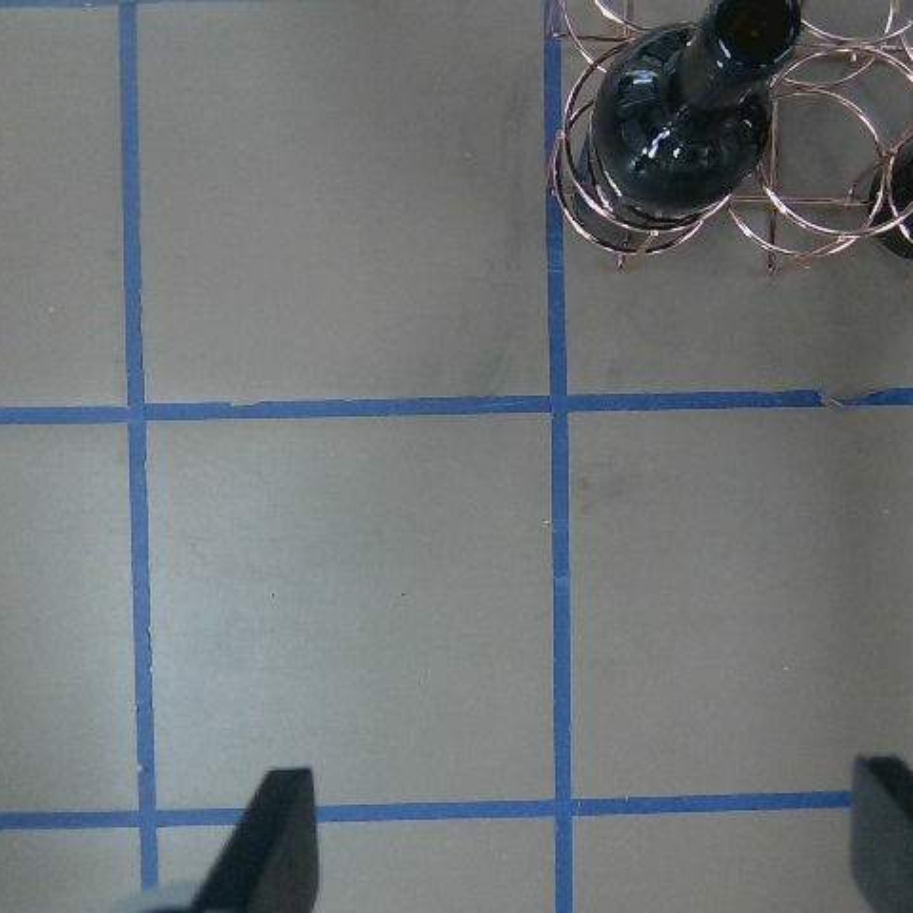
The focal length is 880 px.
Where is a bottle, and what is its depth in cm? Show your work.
Position in the image: (679, 132)
Endpoints: (604, 82), (766, 129)
Apparent size = sqrt((766 - 604)**2 + (129 - 82)**2) = 169 px
Physical size ~ 6.7 cm
Depth = focal length * physical size / apparent size = 880 * 6.7 / 169 = 34.9 cm
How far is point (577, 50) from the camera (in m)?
0.504
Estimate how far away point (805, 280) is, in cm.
51.2
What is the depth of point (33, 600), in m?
0.511
